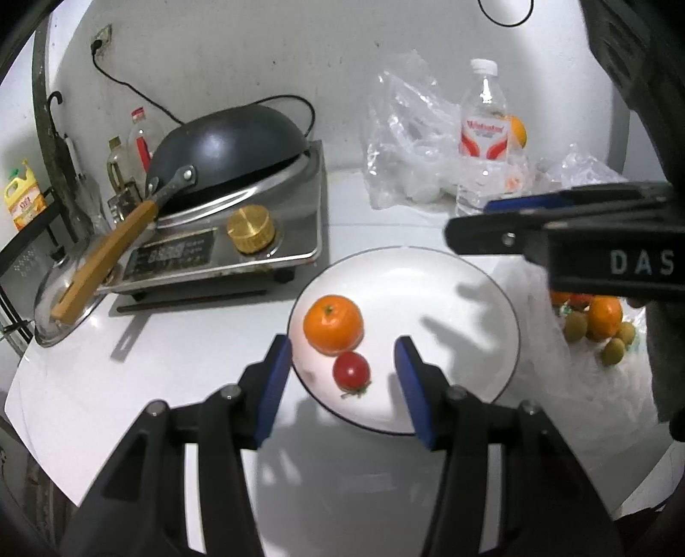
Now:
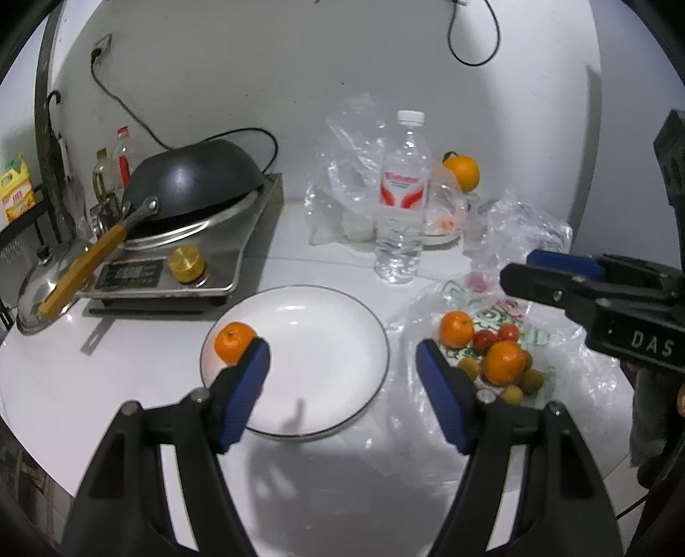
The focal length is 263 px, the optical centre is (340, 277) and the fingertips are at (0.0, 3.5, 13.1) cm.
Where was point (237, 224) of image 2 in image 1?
[292, 187]
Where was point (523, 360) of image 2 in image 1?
[621, 311]
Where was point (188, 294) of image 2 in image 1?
[255, 267]
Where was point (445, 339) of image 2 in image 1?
[550, 295]
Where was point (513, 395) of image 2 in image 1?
[614, 349]
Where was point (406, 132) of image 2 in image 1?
[481, 81]
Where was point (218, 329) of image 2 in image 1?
[305, 306]
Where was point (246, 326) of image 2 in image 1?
[345, 299]
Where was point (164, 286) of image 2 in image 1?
[218, 262]
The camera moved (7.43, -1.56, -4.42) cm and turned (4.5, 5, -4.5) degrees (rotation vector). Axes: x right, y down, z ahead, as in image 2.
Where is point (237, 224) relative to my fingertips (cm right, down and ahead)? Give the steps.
In image 1: (292, 187)
Lens distortion: too large to triangulate
Depth ~ 33.3 cm
Right of the camera ~ -14.0 cm
Down from the camera ~ -7.2 cm
From the fingertips = (right, down, depth) - fingertips = (-14.0, -7.2, 33.3) - (0.0, 3.5, 13.1) = (-14.0, -10.7, 20.2) cm
Between the fingers? no
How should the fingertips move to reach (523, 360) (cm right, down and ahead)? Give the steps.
In image 1: (621, 311)
Lens distortion: too large to triangulate
Depth ~ 19.6 cm
Right of the camera ~ 17.3 cm
Down from the camera ~ 7.9 cm
From the fingertips = (right, down, depth) - fingertips = (17.3, 7.9, 19.6) - (0.0, 3.5, 13.1) = (17.3, 4.4, 6.5) cm
Between the fingers? no
